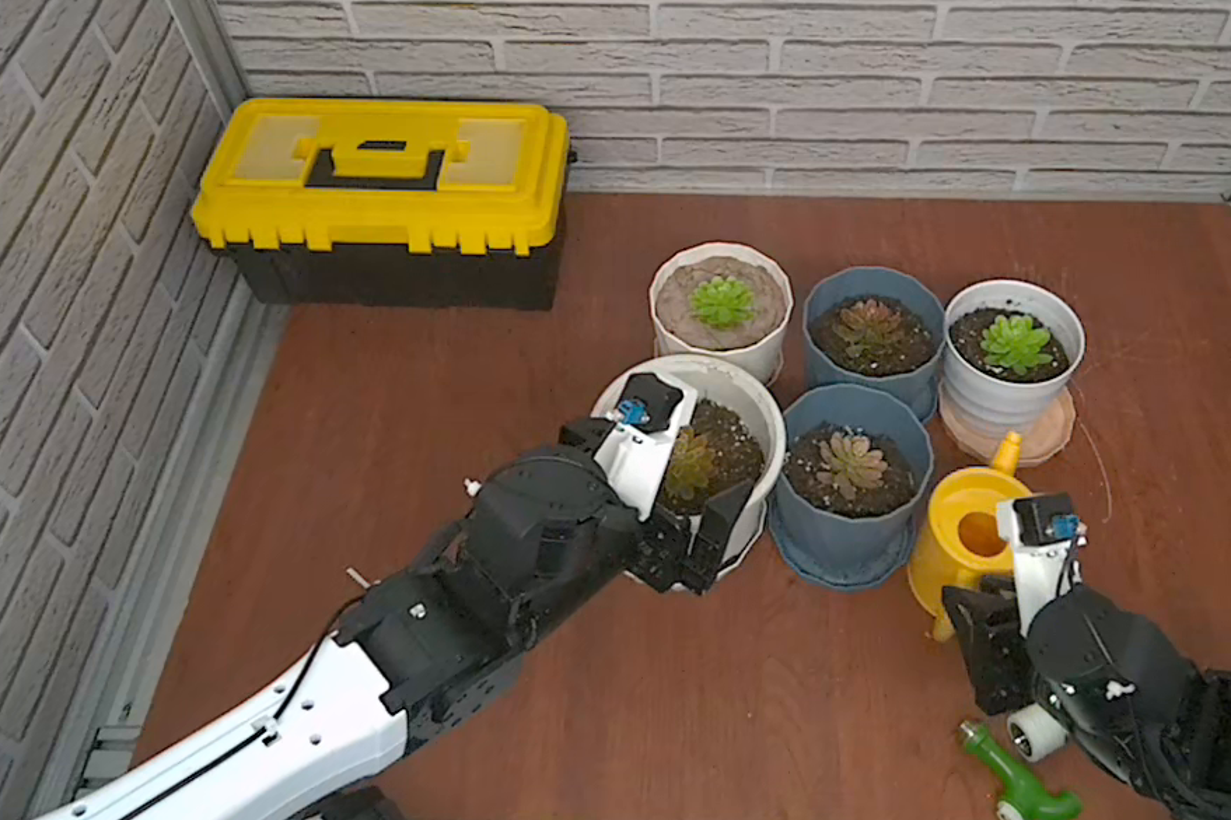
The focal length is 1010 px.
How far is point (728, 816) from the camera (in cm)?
80.6
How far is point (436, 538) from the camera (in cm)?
59.4
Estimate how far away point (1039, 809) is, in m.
0.789
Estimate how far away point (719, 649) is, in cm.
89.1
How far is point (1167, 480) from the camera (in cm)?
99.5
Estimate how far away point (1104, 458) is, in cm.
100.8
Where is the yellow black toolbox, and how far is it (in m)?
(458, 206), 1.022 m
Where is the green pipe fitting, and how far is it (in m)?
(1023, 801), 0.794 m
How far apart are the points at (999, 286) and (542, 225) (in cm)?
45.3
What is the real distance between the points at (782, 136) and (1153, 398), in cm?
50.0
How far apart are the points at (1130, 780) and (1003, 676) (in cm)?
10.4
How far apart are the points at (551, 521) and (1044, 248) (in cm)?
82.0
